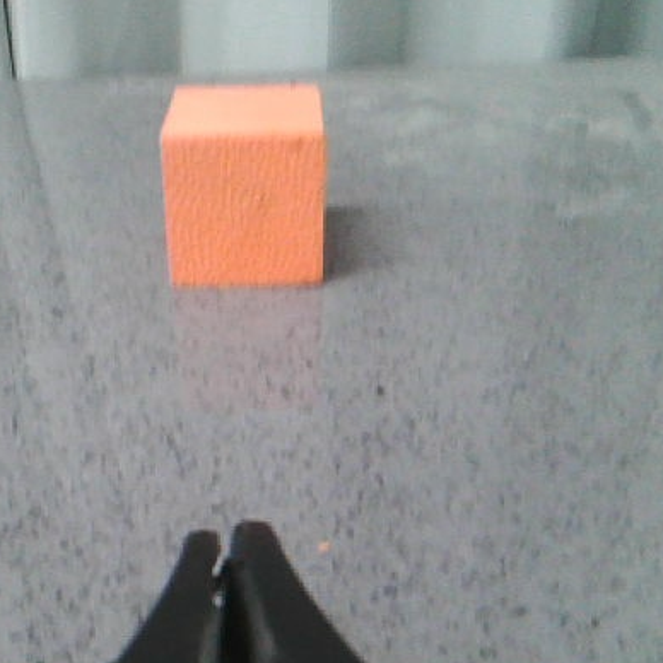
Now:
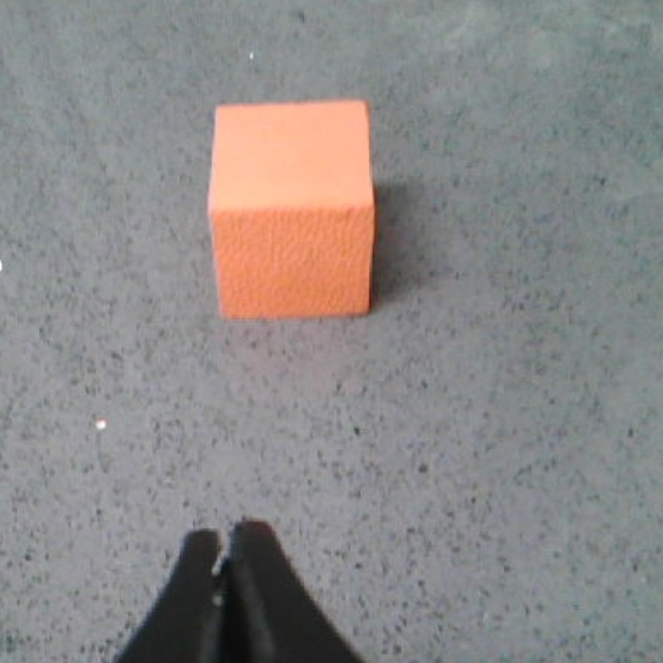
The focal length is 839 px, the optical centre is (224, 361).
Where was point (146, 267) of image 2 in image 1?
[98, 254]
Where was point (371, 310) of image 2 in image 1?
[325, 281]
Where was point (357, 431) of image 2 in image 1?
[311, 363]
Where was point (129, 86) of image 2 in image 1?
[99, 151]
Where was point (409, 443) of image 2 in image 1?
[365, 370]
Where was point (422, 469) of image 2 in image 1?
[380, 389]
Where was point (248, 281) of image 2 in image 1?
[199, 234]
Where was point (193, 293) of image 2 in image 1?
[144, 270]
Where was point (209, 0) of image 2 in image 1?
hidden
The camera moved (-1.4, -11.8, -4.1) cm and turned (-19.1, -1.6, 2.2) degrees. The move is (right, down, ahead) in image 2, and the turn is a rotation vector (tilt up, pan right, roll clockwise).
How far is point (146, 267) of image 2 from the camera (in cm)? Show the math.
In image 1: (98, 254)
Lens distortion: small
Without the rotation = (98, 254) rotated by (19.1, 1.6, -2.2) degrees = (100, -48)
Shift in y = -48 - 267 = -315 px
Pixels from centre = -48 - 361 = -409 px
Depth = (focal length * move down - pixels from centre * move ahead) / shift = (839 * (-11.8) - (-409) * (-4.1)) / (-315) = (-9900.2 - 1676.9) / (-315) = -11577.1 / (-315) = 36.8 cm
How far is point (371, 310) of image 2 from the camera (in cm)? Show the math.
In image 1: (325, 281)
Lens distortion: small
Without the rotation = (325, 281) rotated by (19.1, 1.6, -2.2) degrees = (351, -28)
Shift in y = -28 - 310 = -338 px
Pixels from centre = -28 - 361 = -389 px
Depth = (focal length * move down - pixels from centre * move ahead) / shift = (839 * (-11.8) - (-389) * (-4.1)) / (-338) = (-9900.2 - 1594.9) / (-338) = -11495.1 / (-338) = 34.0 cm
